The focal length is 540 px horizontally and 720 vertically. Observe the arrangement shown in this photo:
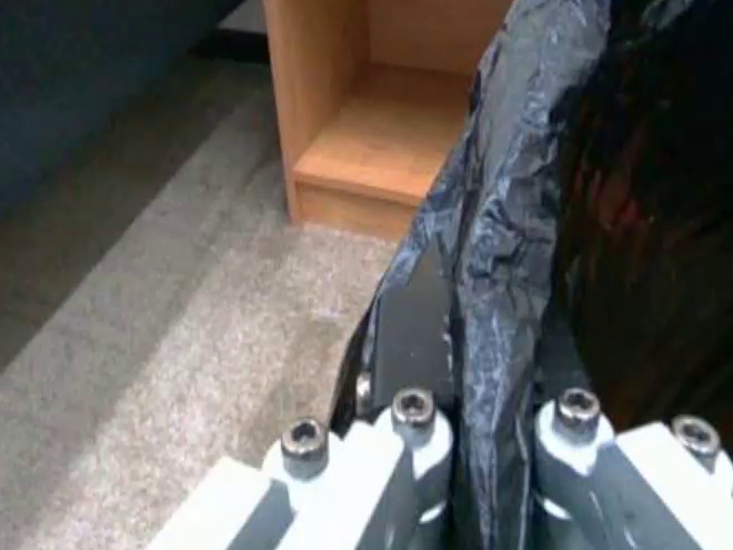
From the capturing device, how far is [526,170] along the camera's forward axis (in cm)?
9.8

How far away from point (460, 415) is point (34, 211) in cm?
90.4

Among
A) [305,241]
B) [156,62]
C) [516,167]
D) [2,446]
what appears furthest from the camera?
[305,241]

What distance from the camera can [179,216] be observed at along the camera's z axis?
0.82 metres

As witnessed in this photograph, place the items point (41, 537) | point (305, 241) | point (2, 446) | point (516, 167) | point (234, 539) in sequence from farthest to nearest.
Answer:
point (305, 241) → point (2, 446) → point (41, 537) → point (516, 167) → point (234, 539)

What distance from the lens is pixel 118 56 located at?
58.9cm

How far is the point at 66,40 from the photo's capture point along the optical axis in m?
0.52

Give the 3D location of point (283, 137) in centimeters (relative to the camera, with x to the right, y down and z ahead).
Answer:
(-10.9, -13.8, 73.7)

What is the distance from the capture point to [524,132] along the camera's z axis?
99mm

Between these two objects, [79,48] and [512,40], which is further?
[79,48]

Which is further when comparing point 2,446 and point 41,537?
point 2,446

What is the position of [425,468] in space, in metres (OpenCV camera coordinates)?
(0.010, 0.023, 0.087)

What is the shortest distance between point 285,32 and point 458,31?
13.50 inches

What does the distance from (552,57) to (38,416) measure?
64.9 centimetres

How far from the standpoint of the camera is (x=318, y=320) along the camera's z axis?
26.32 inches

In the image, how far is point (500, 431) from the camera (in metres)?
0.09

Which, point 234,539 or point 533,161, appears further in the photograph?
point 533,161

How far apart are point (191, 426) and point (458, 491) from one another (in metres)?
0.54

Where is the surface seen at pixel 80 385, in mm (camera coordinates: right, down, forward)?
(-319, 93, 629)

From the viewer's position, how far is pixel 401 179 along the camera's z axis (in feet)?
2.39

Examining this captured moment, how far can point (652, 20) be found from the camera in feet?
0.41

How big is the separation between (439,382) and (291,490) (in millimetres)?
29

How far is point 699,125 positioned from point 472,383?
0.398 feet
